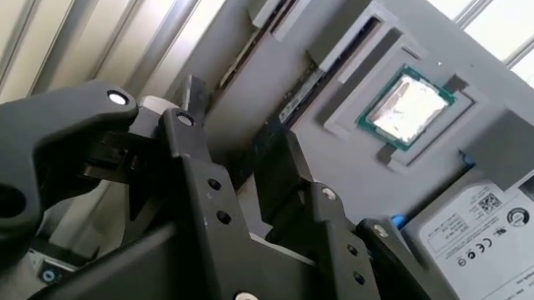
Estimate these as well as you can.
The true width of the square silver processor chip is 33 mm.
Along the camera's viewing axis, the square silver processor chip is 194 mm out.
